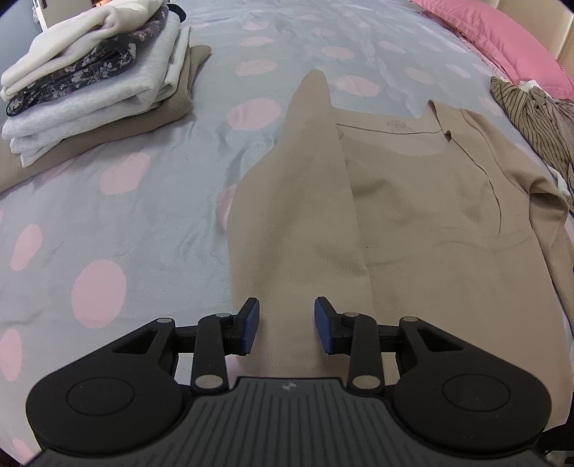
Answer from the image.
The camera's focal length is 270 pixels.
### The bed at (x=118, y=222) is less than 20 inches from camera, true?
Yes.

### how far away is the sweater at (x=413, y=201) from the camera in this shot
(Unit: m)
About 0.263 metres.

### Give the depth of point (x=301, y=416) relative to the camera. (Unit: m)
About 0.049 metres.

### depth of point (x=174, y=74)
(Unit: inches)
About 10.9 inches.

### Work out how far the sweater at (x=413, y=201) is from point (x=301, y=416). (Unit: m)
About 0.263 metres.

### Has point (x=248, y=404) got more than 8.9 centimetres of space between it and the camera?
No.

